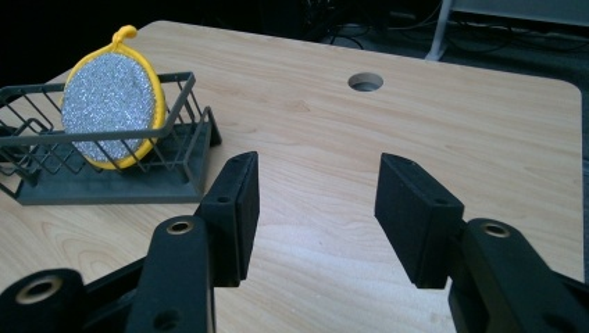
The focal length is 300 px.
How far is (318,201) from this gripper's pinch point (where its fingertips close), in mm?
197

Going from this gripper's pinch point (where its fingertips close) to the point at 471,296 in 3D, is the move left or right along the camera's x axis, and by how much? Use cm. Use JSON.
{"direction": "right", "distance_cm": 3.1}

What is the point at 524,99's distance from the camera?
1.220 feet

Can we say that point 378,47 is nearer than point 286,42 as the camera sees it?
No

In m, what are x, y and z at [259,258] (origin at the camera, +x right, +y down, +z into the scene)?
(-0.032, 0.084, 0.273)

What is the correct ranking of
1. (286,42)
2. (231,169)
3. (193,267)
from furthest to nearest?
(286,42) > (231,169) > (193,267)

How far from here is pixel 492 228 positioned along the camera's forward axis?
6.9 centimetres

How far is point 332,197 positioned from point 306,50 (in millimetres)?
312

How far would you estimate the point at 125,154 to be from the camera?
0.288 metres

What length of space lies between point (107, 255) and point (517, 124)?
46.3cm

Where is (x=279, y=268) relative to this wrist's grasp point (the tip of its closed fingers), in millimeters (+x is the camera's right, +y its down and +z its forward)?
(-21, 83, 153)

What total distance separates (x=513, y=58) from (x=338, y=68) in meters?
1.549

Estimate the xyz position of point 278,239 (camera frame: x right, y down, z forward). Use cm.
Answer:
(-1.4, 6.9, 28.3)

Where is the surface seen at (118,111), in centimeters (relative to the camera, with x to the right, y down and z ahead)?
(-16.7, -5.2, 28.7)

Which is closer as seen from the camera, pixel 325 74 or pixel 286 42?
pixel 325 74

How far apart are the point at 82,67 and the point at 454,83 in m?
0.441

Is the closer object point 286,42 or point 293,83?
point 293,83

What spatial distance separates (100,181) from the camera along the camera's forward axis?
337mm

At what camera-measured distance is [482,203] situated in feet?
0.930

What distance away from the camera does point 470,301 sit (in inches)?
2.65

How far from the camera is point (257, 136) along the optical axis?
0.383m

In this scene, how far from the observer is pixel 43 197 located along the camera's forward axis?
34.0cm

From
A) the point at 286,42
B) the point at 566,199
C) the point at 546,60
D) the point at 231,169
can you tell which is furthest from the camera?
the point at 546,60

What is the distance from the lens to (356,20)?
6.457 feet

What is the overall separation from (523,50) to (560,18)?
23.6 centimetres

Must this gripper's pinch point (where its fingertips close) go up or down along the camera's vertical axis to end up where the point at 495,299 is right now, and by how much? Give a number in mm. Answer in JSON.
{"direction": "down", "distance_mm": 17}

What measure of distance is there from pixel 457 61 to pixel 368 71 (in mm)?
1401
